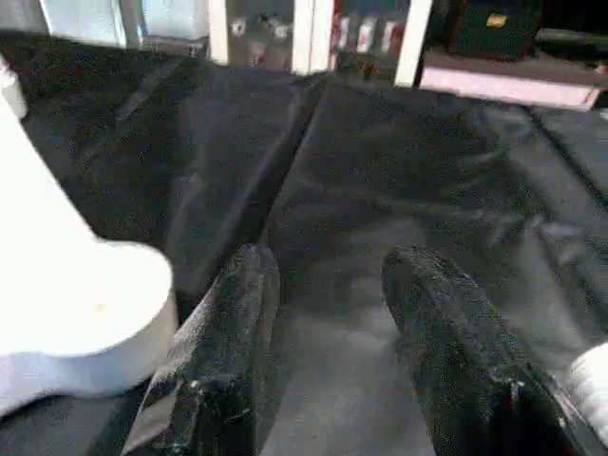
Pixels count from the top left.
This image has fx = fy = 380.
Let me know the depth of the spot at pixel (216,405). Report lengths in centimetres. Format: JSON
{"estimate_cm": 6.6}
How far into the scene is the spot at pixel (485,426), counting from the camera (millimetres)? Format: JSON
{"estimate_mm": 66}
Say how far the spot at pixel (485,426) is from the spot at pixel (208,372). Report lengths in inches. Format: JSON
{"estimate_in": 2.0}
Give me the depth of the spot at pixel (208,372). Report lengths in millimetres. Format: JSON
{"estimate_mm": 68}
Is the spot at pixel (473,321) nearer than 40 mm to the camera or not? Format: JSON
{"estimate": false}
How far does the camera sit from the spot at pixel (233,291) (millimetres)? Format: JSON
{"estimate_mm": 89}
